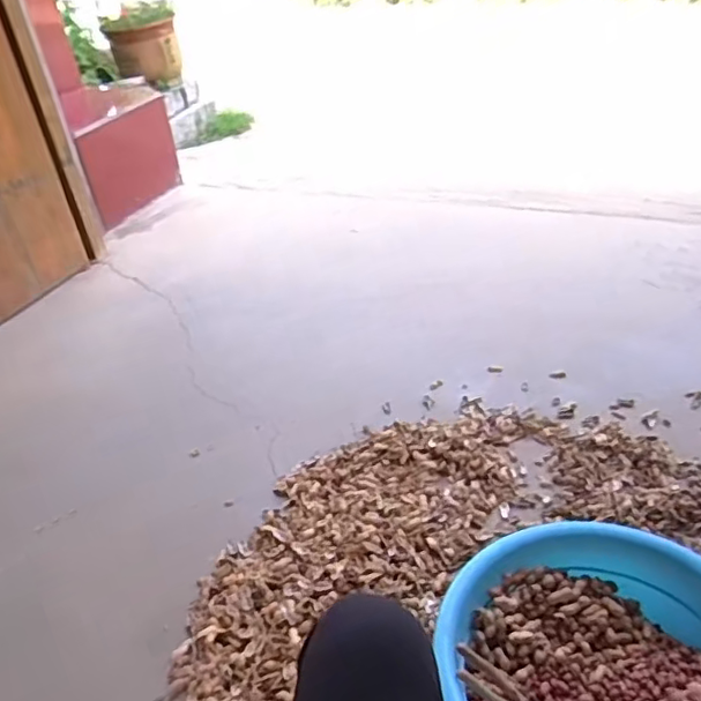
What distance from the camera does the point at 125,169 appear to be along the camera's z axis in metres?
2.55

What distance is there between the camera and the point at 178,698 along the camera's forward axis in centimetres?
94.1

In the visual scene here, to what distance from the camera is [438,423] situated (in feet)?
4.56

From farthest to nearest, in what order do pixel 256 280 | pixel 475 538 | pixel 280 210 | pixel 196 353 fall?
pixel 280 210, pixel 256 280, pixel 196 353, pixel 475 538

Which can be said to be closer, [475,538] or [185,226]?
[475,538]

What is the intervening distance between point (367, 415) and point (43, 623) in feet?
2.48

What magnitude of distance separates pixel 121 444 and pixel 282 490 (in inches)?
16.66

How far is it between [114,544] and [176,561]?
0.435 ft

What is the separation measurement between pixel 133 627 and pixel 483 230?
4.793 ft

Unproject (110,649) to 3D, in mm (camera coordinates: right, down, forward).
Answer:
(-433, 538, 1128)

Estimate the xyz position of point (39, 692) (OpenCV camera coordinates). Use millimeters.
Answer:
(-530, 582, 1064)

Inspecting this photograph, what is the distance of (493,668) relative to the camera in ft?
2.75

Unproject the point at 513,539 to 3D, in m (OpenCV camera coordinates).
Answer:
(0.247, 0.288, 0.956)

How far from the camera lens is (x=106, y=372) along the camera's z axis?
1.65m

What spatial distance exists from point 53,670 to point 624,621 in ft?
3.14

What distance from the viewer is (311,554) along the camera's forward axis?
1.10 meters

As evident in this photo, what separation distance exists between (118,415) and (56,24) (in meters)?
1.68

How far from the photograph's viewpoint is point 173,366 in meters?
1.64

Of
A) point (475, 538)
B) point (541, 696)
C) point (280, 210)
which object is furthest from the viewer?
point (280, 210)

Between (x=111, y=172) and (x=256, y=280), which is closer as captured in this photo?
(x=256, y=280)

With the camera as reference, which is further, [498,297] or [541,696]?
[498,297]

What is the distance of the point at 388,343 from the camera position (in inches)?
64.70

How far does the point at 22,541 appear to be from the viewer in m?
1.25
